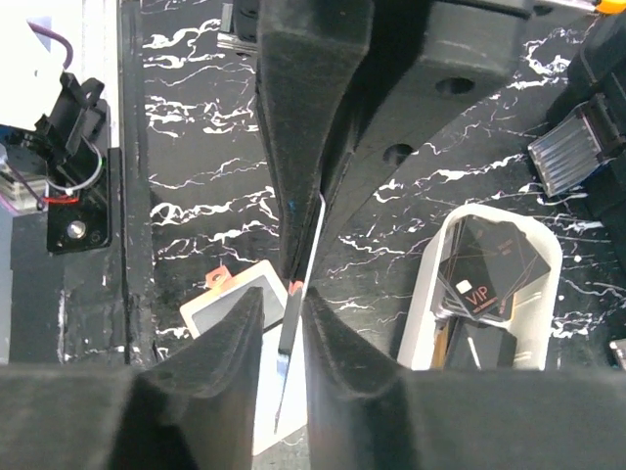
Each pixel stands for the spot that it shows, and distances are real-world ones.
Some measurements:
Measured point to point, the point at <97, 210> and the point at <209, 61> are 9 in apart.
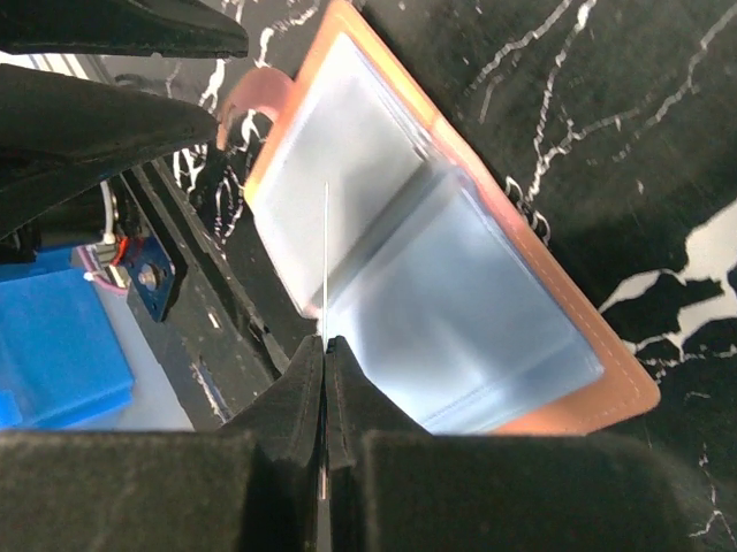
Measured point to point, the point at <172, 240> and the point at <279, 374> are 5 in apart.
